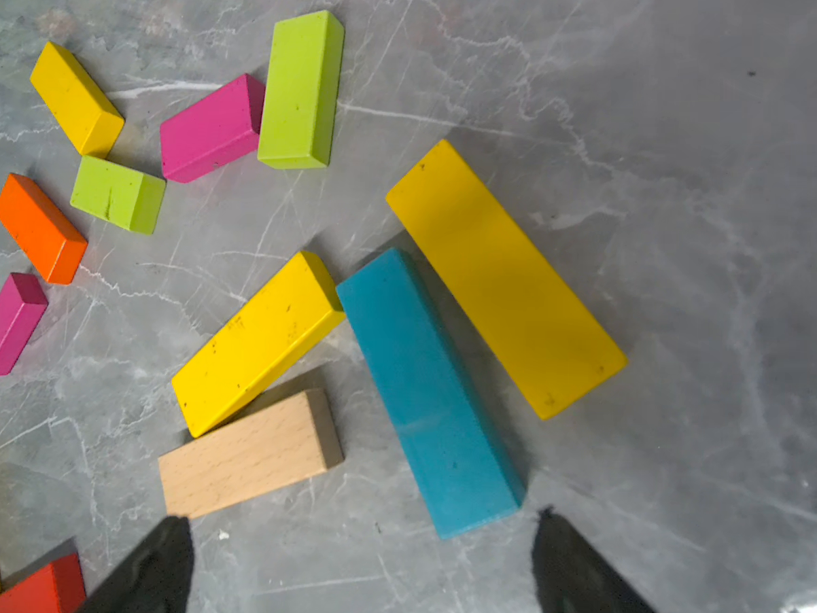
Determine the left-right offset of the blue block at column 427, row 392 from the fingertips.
2.8cm right
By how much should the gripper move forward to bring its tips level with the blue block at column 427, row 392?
6.1cm
